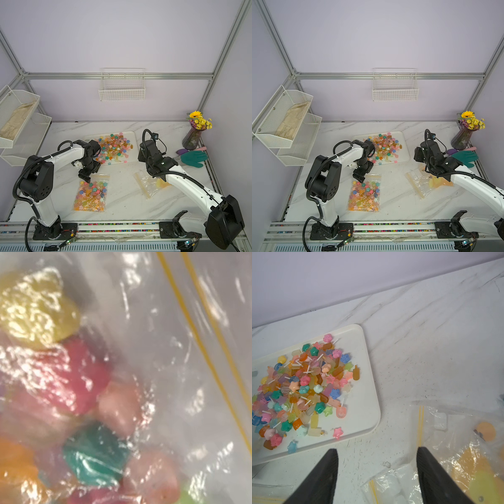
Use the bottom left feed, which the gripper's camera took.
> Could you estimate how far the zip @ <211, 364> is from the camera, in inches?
3.9 inches
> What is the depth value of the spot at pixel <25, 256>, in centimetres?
9.9 centimetres
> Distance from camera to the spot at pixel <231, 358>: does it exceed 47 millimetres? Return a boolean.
true
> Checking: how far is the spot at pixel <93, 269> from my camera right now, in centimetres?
9.4 centimetres
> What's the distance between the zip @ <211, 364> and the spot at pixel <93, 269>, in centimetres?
4.4 centimetres
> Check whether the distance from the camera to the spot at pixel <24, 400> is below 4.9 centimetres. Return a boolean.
false
